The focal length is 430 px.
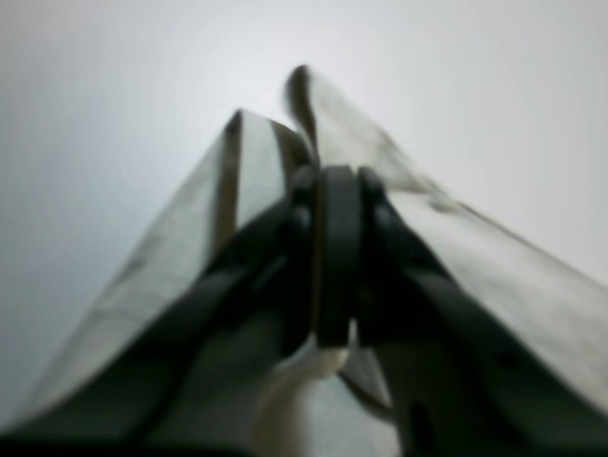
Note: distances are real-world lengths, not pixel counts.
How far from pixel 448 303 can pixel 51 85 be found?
14.1 cm

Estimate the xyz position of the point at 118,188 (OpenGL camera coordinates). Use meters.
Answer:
(-0.061, 0.013, -0.143)

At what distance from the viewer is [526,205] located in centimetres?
18.2

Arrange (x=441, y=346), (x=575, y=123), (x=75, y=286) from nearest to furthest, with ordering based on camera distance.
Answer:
(x=441, y=346) < (x=75, y=286) < (x=575, y=123)

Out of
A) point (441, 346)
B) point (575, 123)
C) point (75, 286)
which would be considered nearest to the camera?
point (441, 346)

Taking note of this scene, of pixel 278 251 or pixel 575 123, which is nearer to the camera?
pixel 278 251

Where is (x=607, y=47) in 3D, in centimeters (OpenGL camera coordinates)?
(16.2, 9.6, -21.6)

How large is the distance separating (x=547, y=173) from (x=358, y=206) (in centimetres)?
13.5

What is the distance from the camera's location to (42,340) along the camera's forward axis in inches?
5.24

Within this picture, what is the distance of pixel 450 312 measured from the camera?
0.071 meters

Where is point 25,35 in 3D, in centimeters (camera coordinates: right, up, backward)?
(-9.1, 6.3, -14.3)

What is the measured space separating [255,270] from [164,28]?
11.6 cm

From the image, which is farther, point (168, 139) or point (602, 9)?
point (602, 9)

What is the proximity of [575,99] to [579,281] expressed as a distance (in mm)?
90

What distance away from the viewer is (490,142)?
0.184 m

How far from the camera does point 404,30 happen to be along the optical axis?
18.3 centimetres

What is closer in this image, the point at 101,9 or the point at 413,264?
the point at 413,264

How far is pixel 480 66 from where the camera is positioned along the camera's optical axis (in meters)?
0.191

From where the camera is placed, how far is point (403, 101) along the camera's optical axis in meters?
0.176

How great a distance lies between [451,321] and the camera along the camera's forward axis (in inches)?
2.73

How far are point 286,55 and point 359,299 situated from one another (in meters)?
0.109

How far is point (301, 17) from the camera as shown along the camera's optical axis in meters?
0.171

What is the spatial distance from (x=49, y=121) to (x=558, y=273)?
20.5 centimetres
